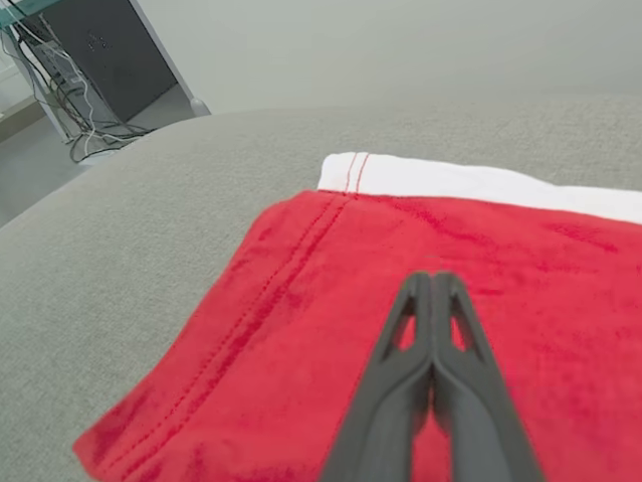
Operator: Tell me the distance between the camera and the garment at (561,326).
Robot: That's 4.9 inches.
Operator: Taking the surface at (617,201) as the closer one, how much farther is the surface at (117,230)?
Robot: About 9.3 inches further away.
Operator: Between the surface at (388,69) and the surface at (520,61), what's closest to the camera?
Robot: The closer one is the surface at (520,61).
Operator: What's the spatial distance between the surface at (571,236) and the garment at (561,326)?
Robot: Best guess: 1.4 inches.
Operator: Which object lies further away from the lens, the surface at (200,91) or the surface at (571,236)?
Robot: Looks like the surface at (200,91).
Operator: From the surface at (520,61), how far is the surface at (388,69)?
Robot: Best guess: 8.6 inches.
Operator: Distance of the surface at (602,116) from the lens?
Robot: 10.9 inches or so.
